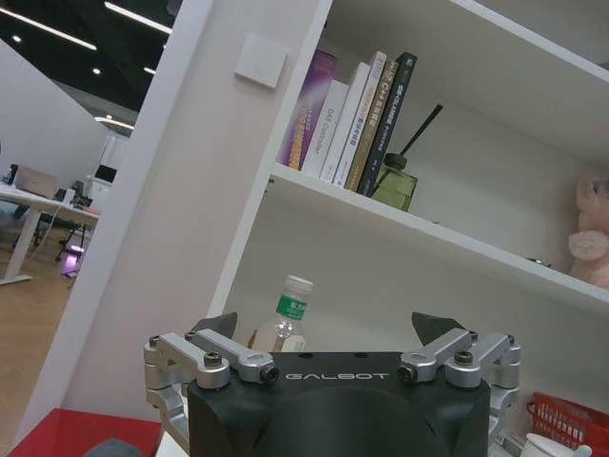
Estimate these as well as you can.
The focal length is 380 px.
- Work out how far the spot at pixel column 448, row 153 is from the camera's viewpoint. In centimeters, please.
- 82.2 centimeters
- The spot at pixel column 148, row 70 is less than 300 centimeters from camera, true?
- No
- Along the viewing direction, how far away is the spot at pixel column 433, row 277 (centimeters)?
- 81.5 centimeters
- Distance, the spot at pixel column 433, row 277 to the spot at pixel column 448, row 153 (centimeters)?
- 27.3 centimeters
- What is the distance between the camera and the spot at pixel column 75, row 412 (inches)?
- 26.8 inches
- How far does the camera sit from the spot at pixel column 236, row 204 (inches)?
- 29.5 inches
